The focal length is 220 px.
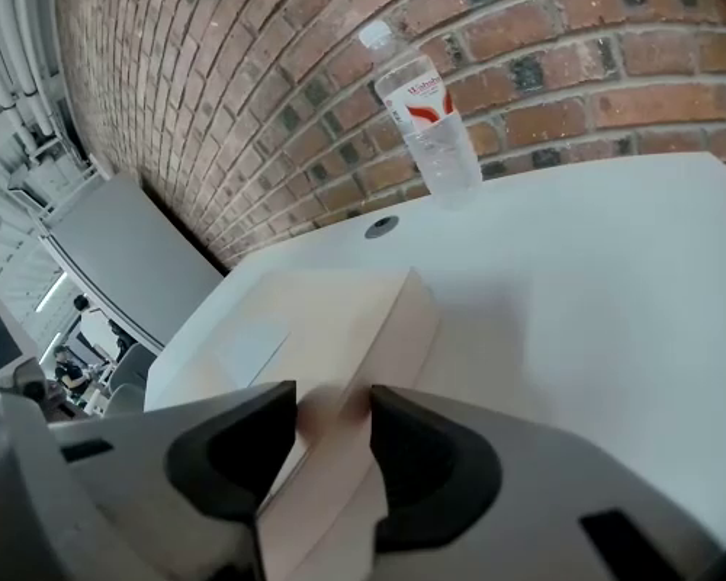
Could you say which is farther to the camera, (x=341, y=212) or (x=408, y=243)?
(x=341, y=212)

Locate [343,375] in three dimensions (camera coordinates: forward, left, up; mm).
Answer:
(108, 9, -43)

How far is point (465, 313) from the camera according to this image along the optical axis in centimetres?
16.8

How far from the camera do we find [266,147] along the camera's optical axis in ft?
1.286

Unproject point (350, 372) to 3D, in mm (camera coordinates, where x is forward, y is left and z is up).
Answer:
(107, 6, -41)

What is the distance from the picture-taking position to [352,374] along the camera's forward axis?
0.107 meters

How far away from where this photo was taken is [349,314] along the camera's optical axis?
0.418 ft

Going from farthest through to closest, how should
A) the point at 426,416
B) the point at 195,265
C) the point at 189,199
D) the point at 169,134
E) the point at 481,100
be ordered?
the point at 195,265
the point at 189,199
the point at 169,134
the point at 481,100
the point at 426,416

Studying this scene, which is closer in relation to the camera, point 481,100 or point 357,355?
point 357,355

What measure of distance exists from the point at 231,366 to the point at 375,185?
36.6 cm

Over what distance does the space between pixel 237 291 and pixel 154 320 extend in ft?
2.318

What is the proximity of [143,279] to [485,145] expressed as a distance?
1327 mm

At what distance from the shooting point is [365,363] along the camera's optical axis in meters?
0.109

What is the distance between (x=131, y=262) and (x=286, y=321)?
1.190 meters

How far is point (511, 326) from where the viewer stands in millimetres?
140

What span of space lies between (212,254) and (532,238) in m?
1.397

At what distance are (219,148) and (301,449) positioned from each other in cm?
66.6

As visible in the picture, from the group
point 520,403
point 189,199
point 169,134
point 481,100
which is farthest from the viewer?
point 189,199

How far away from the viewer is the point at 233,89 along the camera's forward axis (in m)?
0.291

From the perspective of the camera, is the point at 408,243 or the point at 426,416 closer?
the point at 426,416

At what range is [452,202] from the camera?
0.256m

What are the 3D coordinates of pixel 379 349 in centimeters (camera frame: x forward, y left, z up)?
(11.5, -0.9, -3.1)

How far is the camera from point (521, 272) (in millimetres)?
161
